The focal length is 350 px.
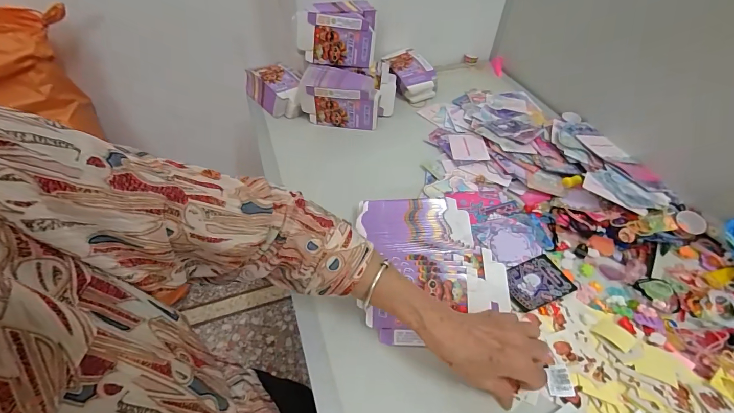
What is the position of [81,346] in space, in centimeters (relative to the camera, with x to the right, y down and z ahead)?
(-15.1, 7.4, 18.4)

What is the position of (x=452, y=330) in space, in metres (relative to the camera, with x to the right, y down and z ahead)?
(0.079, 0.116, 0.325)

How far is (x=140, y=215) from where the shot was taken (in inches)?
8.78

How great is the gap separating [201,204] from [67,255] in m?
0.090

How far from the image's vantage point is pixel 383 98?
689 mm

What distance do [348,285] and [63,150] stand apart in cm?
23.9

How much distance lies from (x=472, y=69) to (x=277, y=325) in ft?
3.000

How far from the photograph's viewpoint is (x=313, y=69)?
666mm

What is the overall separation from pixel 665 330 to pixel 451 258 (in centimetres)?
26.9

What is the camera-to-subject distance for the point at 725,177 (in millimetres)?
589

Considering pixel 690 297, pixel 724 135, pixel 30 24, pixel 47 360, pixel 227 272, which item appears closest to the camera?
pixel 47 360

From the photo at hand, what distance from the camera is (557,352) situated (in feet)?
1.304

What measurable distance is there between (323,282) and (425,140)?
1.363 ft

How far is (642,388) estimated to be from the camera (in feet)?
1.184

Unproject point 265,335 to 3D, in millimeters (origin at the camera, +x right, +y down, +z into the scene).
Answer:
(-303, 384, 1043)

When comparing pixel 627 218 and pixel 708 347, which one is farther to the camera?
pixel 627 218

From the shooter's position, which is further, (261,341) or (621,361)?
(261,341)

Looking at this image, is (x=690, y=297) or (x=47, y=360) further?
(x=690, y=297)

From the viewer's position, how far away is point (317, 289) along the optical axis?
1.182 ft

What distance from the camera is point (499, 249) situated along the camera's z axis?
493 millimetres

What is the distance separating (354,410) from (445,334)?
13.3 cm

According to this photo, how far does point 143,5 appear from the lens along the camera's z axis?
2.675ft

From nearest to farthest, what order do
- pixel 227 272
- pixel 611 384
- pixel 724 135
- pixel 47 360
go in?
pixel 47 360, pixel 227 272, pixel 611 384, pixel 724 135
